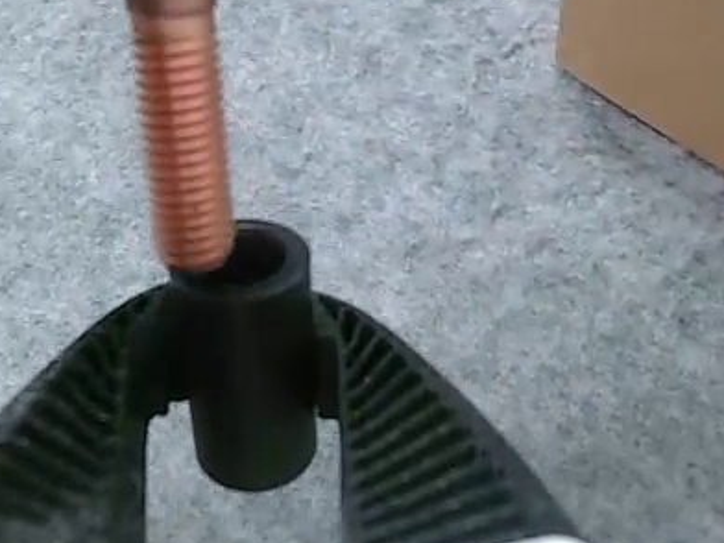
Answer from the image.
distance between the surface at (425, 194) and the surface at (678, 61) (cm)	7.7
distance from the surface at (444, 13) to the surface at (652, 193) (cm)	9.6
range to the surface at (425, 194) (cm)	25.2
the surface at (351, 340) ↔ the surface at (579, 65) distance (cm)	16.9
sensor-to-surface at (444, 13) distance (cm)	28.8
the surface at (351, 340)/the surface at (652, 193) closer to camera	surface at (351, 340)
